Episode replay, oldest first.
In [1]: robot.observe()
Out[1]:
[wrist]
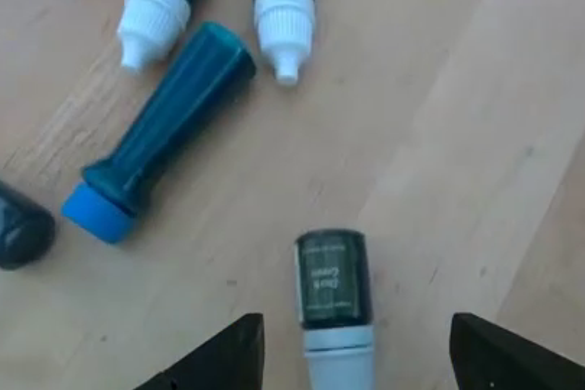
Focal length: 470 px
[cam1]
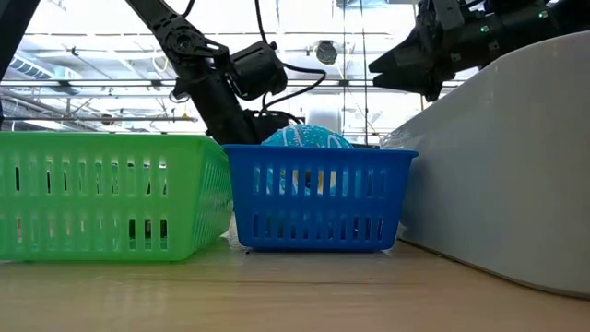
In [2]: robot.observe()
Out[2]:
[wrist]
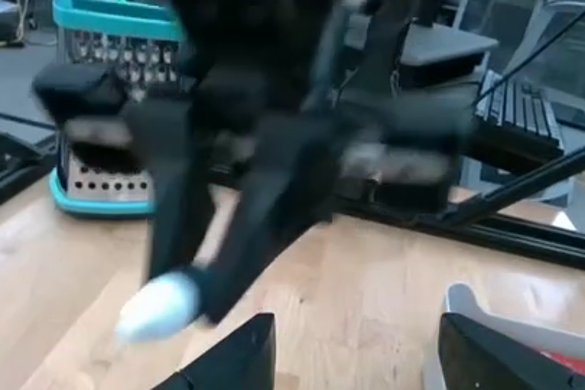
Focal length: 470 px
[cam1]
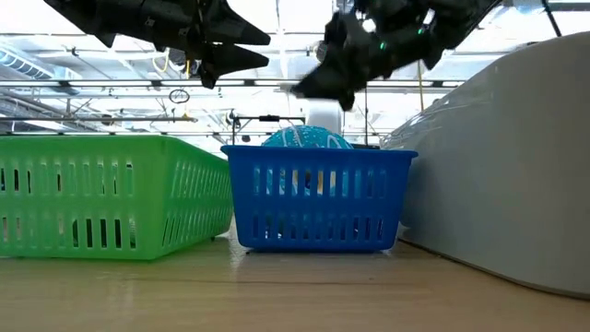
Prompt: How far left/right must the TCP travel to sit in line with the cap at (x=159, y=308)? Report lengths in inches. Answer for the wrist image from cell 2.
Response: Left: 2.3 inches

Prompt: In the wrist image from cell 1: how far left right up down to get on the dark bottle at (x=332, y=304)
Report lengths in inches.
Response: Left: 0.2 inches and up: 0.1 inches

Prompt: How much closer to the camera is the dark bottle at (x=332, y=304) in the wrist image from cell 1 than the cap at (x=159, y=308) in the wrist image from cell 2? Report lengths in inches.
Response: 1.2 inches

